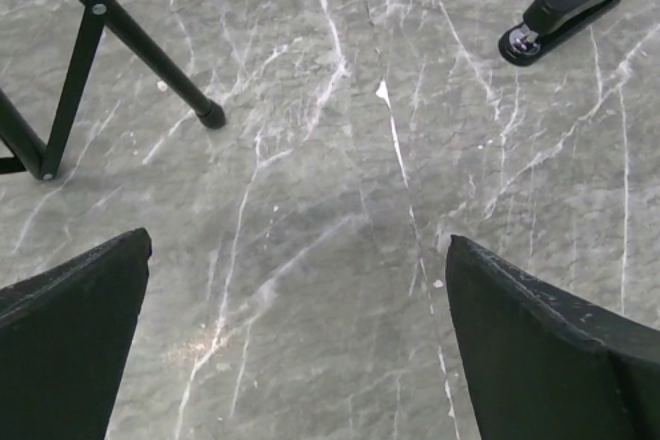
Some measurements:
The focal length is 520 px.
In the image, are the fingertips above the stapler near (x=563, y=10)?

no

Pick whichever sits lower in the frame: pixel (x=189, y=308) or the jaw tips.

pixel (x=189, y=308)

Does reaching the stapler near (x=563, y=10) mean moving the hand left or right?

right

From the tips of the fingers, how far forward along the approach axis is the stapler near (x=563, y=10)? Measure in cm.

29.3 centimeters

